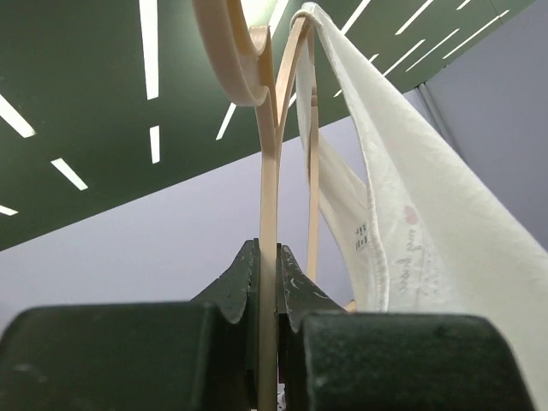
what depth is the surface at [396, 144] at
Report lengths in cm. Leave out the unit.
17.1
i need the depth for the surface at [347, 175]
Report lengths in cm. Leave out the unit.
23.3
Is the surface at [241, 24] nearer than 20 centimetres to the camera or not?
Yes
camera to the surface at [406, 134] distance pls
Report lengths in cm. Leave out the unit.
16.8
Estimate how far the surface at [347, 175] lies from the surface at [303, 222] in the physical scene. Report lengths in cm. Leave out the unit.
61.6
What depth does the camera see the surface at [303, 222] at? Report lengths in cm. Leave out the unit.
84.6
